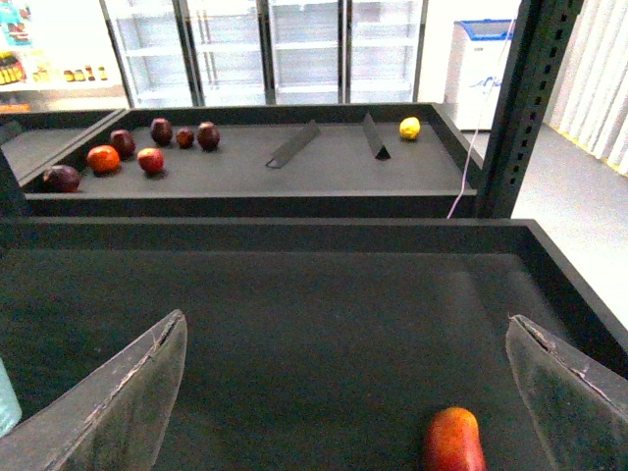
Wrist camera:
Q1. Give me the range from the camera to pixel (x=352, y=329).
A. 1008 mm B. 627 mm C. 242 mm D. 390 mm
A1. B

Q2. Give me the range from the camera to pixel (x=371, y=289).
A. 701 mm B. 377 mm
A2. A

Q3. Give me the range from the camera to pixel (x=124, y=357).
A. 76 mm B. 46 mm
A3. A

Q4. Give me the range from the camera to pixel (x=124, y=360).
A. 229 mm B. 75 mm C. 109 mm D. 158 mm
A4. B

